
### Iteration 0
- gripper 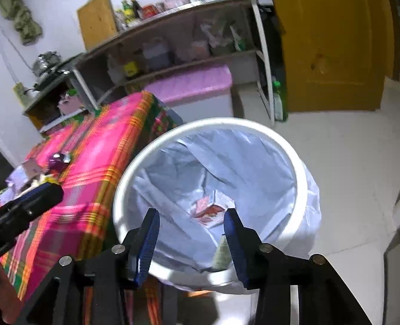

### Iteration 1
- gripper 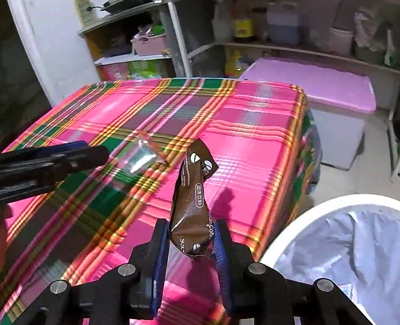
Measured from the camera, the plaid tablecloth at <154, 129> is 311 mm away.
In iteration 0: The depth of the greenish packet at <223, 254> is 278 mm.
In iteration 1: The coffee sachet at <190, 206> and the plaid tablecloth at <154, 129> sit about 213 mm from each other.
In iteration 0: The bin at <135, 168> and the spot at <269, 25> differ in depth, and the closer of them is the bin at <135, 168>.
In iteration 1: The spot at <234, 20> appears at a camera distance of 979 mm.
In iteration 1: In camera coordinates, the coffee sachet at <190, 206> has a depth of 118 mm.
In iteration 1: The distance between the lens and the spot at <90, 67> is 1283 mm.
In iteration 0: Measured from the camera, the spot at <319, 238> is 520 mm away.
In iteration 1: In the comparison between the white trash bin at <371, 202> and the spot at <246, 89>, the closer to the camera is the white trash bin at <371, 202>.
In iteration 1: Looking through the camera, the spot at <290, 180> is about 234 mm away.
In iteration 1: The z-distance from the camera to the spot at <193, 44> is 994 mm.
